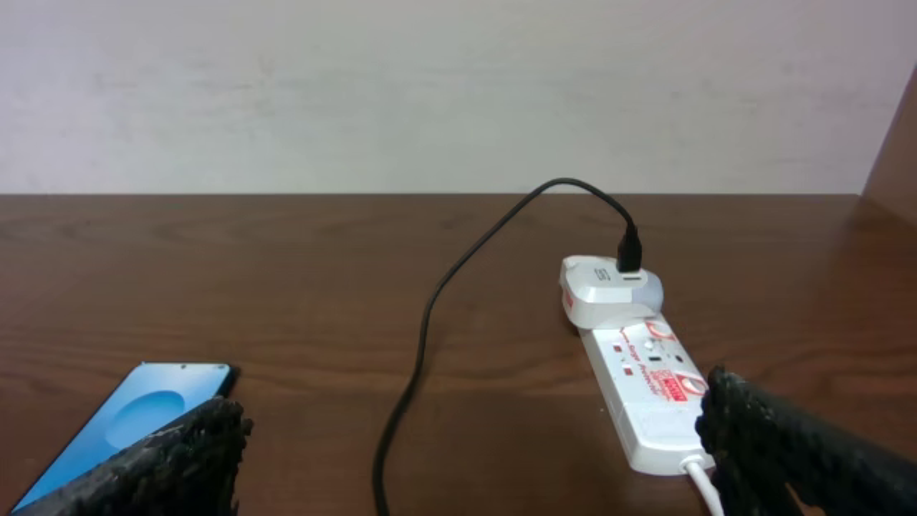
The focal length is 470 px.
<question>Estimate the distance from the fingertips to the socket seen at (645, 380).
1: 239 mm 2: 354 mm 3: 523 mm</question>
<answer>1</answer>
<question>Is the gripper to the left of the white adapter seen at (601, 283) in the image?
1: Yes 2: No</question>
<answer>1</answer>
<question>How far from the camera would you say the white adapter seen at (601, 283) is?
1: 597 mm 2: 336 mm</question>
<answer>2</answer>
